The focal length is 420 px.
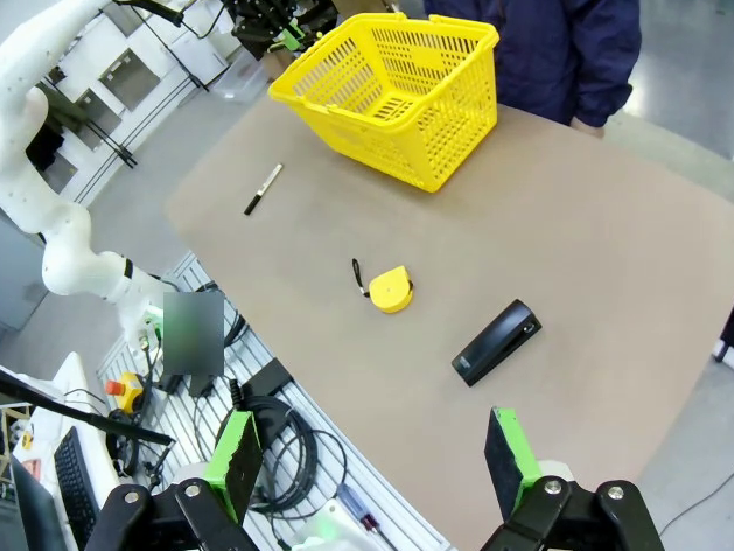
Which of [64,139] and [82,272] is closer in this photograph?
[82,272]

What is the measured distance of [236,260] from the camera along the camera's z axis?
806 millimetres

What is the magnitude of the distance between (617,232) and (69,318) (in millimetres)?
3695

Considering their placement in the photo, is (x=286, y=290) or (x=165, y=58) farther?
(x=165, y=58)

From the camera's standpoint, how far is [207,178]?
40.45 inches

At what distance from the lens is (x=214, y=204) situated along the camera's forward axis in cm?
94.4

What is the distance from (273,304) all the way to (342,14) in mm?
1949

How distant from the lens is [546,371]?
1.538ft

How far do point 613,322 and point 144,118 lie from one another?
4376mm

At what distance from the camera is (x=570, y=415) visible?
43.2 cm

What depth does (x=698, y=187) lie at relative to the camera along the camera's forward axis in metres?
0.476

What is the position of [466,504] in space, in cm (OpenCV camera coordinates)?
(11.5, 26.4, 43.0)

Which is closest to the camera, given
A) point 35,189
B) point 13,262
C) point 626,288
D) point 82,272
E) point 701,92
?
point 626,288

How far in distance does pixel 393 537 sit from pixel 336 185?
0.626 metres

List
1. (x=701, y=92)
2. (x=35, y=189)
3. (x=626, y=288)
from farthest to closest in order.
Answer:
(x=701, y=92)
(x=35, y=189)
(x=626, y=288)

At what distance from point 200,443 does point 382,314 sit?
52.1cm

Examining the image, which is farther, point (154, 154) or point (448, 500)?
point (154, 154)

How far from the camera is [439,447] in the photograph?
47.9cm

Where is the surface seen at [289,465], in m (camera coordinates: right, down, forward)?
(-0.140, 0.342, 0.705)

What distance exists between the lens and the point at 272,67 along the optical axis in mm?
2322

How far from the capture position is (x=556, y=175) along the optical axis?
593 millimetres

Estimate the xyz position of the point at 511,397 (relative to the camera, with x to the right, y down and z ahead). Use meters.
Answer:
(0.174, 0.145, 0.473)

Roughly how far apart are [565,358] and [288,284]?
1.498 ft
